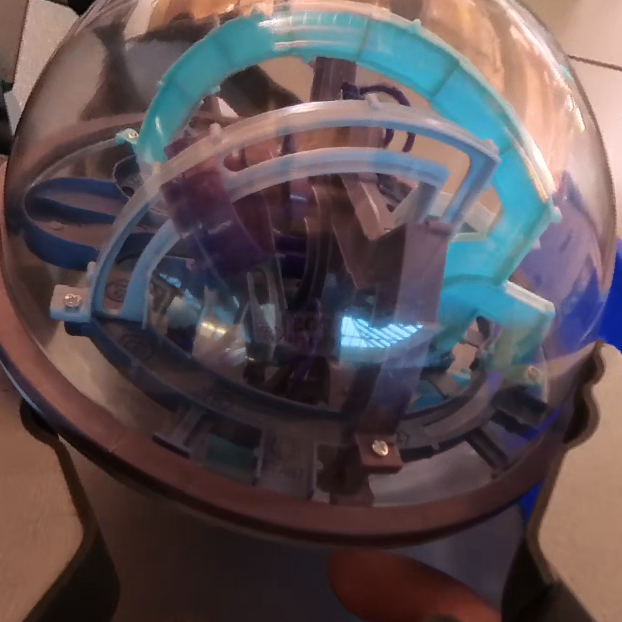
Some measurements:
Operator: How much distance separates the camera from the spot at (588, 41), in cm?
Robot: Around 75.1 centimeters.
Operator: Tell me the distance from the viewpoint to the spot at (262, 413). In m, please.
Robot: About 0.090 meters from the camera.
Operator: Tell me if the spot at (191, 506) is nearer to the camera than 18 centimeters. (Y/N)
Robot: Y
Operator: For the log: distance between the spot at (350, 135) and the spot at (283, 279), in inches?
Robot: About 1.1 inches apart.
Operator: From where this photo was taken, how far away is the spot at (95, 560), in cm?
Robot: Its depth is about 6.7 centimeters.
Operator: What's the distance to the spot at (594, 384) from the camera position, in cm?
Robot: Somewhere near 10.2 centimeters.
